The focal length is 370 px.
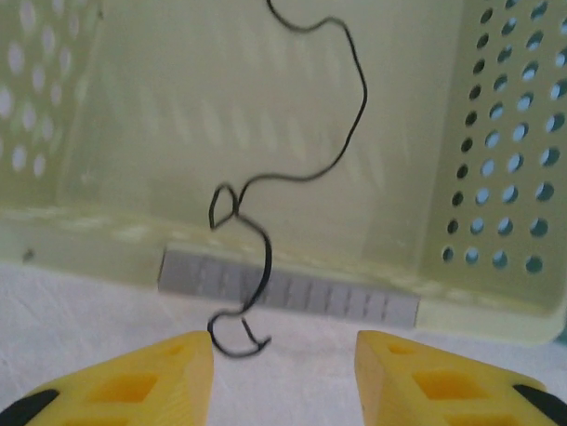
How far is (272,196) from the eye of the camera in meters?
0.19

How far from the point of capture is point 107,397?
0.07 meters

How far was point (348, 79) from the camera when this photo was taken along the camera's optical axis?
0.653 feet

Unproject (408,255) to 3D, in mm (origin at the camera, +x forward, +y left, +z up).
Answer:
(207, -71, -24)

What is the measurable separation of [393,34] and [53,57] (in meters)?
0.17

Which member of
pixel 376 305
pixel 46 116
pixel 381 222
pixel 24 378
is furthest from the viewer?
pixel 381 222

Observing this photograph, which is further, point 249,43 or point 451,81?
point 451,81

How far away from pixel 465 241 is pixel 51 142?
193mm

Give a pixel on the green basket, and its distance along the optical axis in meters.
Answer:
(509, 174), 0.165 meters

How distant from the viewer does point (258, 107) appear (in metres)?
0.19

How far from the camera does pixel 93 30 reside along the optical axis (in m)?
0.16

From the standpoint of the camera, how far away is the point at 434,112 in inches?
8.31

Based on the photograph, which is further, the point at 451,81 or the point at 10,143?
the point at 451,81

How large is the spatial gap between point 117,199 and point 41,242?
81 millimetres

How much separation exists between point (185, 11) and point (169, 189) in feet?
0.29

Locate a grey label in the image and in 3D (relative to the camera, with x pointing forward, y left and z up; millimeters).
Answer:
[296, 289], at (105, -4, -22)

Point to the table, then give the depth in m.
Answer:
[73, 305], 0.165 m

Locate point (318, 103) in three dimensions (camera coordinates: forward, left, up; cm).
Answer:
(19.5, -1.9, 5.8)

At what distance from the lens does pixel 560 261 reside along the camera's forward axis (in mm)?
135

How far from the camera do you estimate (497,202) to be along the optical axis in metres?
0.17
